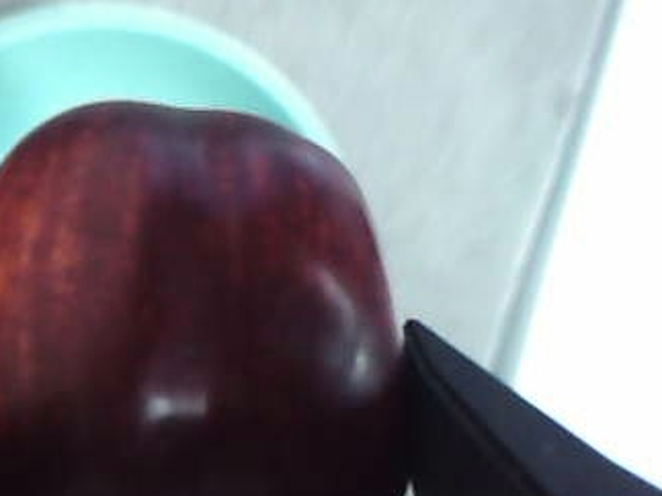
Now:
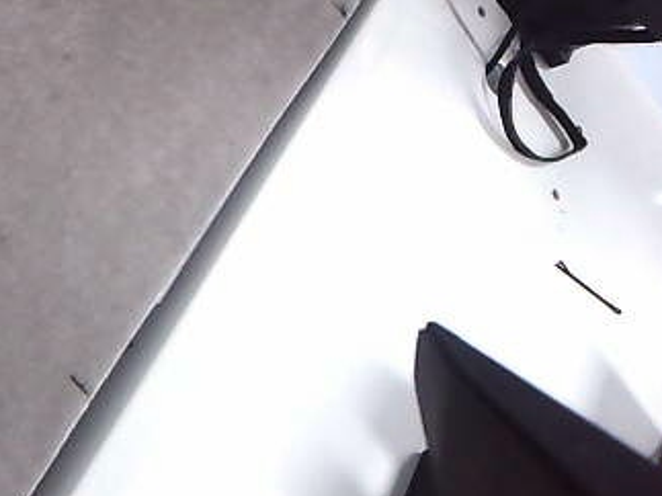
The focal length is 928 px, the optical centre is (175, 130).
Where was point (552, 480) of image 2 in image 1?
on the gripper
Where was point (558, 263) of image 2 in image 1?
out of view
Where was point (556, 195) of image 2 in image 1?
out of view
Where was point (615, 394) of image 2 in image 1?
out of view
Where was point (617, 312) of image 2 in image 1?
out of view
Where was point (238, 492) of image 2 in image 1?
out of view
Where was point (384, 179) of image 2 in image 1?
out of view
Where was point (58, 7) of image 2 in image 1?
hidden
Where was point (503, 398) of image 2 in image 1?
on the gripper
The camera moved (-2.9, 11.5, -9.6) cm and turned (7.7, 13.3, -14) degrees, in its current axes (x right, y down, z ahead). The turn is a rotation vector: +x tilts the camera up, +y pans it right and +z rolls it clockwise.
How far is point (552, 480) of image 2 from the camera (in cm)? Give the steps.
Same point in image 1: it moves with the camera, so can't triangulate
Depth by eye ≈ 8.4 cm
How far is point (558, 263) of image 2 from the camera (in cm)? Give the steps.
Same point in image 1: out of view, so can't triangulate
Depth by eye ≈ 48.7 cm
